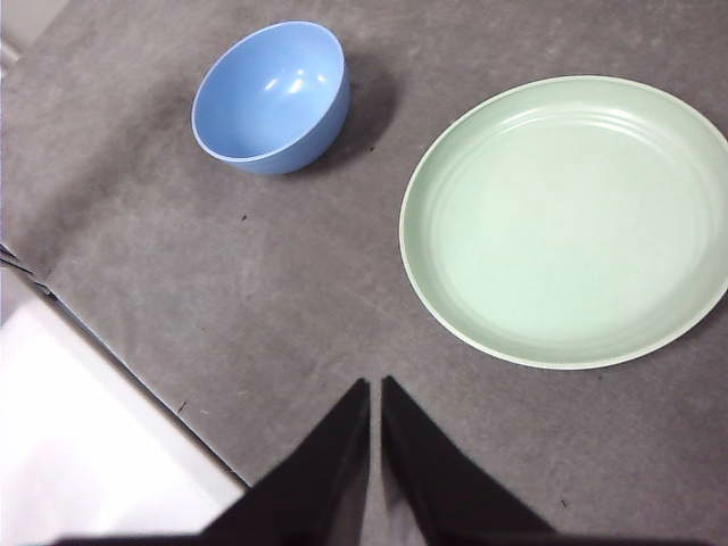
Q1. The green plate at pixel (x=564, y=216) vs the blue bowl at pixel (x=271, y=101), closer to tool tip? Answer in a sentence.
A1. Between the blue bowl at pixel (x=271, y=101) and the green plate at pixel (x=564, y=216), the end-of-arm tool is nearest to the green plate.

